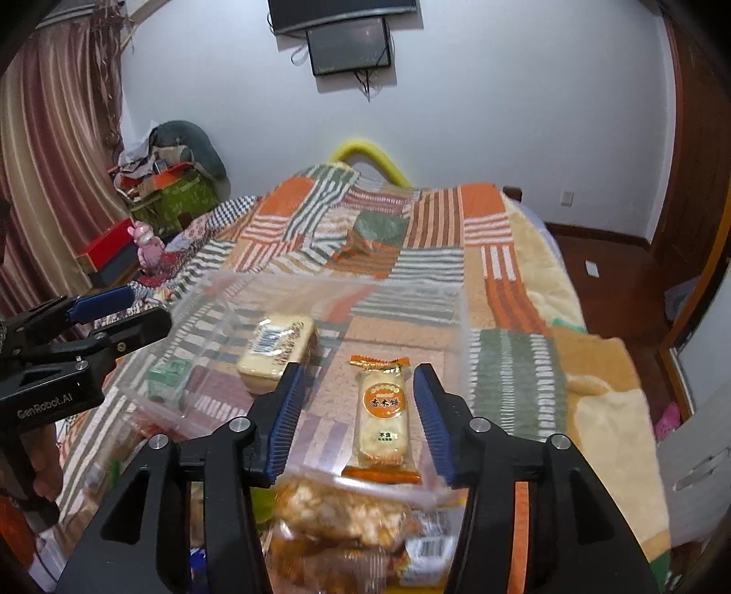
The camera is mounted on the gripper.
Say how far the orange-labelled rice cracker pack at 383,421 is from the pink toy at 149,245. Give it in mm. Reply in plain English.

Taking depth into account, the orange-labelled rice cracker pack at 383,421 and the pink toy at 149,245 are 1143 millimeters apart.

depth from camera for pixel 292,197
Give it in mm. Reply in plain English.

Pixel 292,197 is at a depth of 727 millimeters.

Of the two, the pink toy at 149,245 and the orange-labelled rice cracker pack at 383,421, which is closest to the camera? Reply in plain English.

Of the pink toy at 149,245 and the orange-labelled rice cracker pack at 383,421, the one in front from the camera's view is the orange-labelled rice cracker pack.

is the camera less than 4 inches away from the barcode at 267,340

no

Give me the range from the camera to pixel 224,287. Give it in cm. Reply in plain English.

From the viewpoint of this photo, pixel 224,287 is 39.7 centimeters away.

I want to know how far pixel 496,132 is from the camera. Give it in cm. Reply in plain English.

From the viewpoint of this photo, pixel 496,132 is 115.4 centimeters away.

